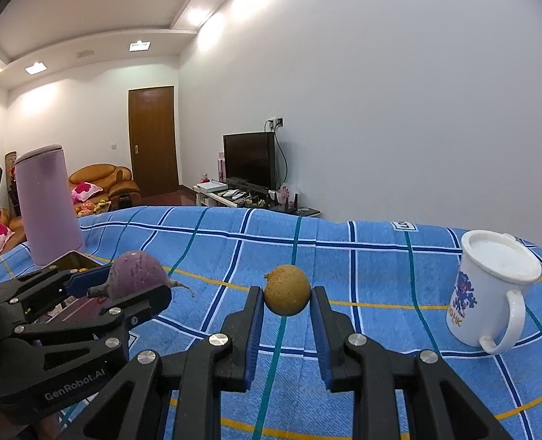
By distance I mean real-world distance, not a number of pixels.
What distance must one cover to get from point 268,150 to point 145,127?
3192mm

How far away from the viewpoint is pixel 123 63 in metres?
3.029

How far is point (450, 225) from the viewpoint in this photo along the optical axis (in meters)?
0.900

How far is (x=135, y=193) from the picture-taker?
3.015 meters

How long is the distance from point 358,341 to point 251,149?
1932 millimetres

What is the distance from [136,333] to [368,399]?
0.781ft

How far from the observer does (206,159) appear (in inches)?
121.27

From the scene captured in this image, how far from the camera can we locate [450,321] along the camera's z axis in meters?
0.184

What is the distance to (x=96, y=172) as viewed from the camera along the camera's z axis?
3022mm

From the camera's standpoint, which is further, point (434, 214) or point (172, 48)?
point (172, 48)

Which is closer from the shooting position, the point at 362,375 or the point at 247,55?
the point at 362,375

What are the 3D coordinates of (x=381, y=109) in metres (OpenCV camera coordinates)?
(0.570, -0.591, 1.070)

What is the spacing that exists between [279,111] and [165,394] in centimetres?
190.0

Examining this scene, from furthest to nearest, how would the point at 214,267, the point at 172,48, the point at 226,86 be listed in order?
the point at 172,48
the point at 226,86
the point at 214,267

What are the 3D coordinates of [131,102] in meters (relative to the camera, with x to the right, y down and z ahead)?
(-2.507, -2.104, 3.378)

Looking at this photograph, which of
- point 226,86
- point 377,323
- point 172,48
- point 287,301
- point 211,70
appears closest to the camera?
point 287,301

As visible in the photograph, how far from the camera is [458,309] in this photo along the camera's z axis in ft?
0.558

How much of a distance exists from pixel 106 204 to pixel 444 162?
295.4 cm

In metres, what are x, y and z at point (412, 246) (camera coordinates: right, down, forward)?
(0.181, 0.032, 0.270)

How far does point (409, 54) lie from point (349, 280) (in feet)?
4.009

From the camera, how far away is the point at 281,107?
1703mm

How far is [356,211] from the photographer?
53.64 inches

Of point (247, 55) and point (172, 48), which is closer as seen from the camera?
point (247, 55)
